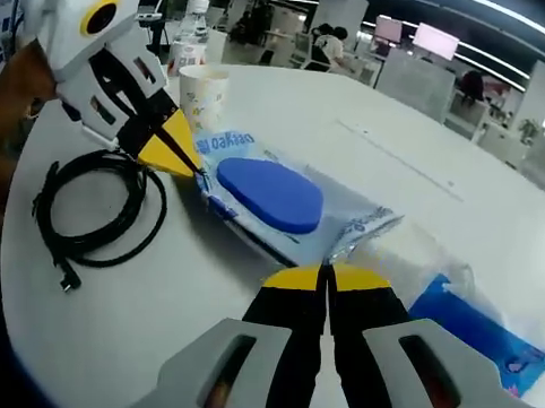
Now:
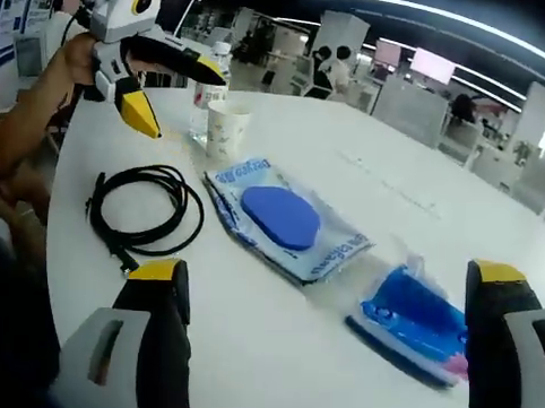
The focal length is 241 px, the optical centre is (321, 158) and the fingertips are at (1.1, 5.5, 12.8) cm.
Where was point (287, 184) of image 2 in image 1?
[276, 159]
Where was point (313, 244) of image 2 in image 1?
[319, 225]
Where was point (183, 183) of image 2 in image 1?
[144, 166]
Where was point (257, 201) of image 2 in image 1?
[238, 174]
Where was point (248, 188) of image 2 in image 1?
[226, 158]
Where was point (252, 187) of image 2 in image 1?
[232, 158]
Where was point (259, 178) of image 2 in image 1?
[241, 151]
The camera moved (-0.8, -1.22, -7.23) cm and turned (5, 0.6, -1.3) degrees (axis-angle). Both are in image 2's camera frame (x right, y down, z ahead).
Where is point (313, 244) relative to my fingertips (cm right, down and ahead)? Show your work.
In image 1: (319, 225)
Lens distortion: too large to triangulate
Depth by eye: about 25.2 cm
Right of the camera: about -0.9 cm
Down from the camera: about 9.5 cm
Offset = (right, down, depth) - fingertips = (-0.9, 9.5, 25.2) - (1.1, 5.5, 12.8) = (-2.0, 4.0, 12.4) cm
If I closed now, would that point be between the fingertips? no
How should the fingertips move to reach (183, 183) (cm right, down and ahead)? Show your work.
In image 1: (144, 166)
Lens distortion: too large to triangulate
Depth by eye: about 26.0 cm
Right of the camera: about -17.0 cm
Down from the camera: about 3.1 cm
Offset = (right, down, depth) - fingertips = (-17.0, 3.1, 26.0) - (1.1, 5.5, 12.8) = (-18.1, -2.4, 13.2) cm
If I closed now, would that point be between the fingertips? no
